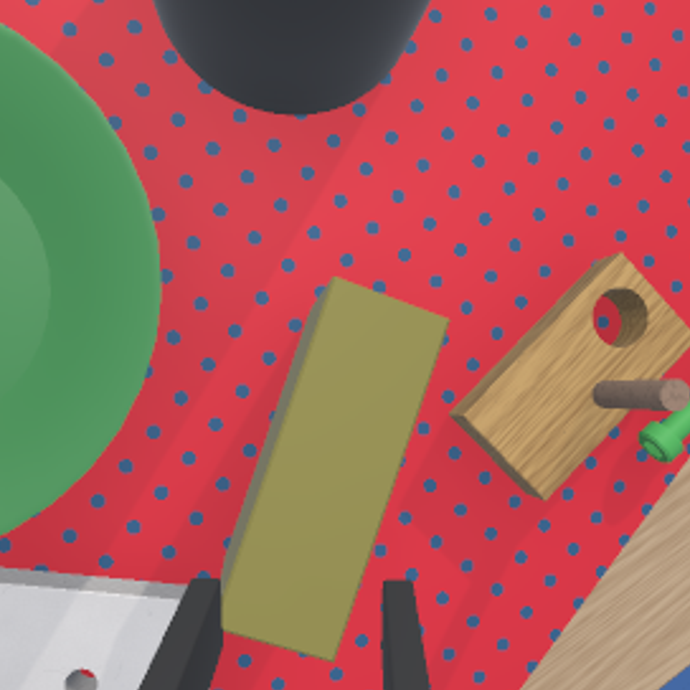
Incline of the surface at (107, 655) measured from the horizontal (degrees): 0
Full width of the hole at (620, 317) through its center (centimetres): 2.1
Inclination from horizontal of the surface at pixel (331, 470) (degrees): 0
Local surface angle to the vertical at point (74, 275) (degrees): 65
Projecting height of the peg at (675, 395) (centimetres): 4.1
